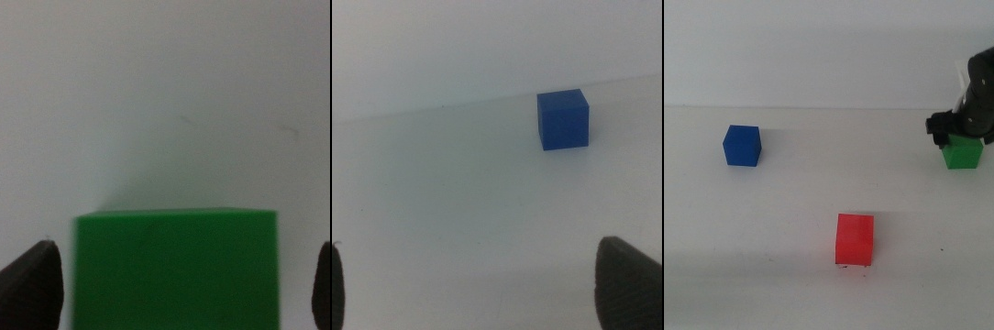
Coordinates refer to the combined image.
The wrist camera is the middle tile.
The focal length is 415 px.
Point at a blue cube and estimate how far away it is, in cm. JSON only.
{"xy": [564, 119], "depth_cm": 44.6}
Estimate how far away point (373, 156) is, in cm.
53.5
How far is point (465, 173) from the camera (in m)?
0.466
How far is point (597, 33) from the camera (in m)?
0.574
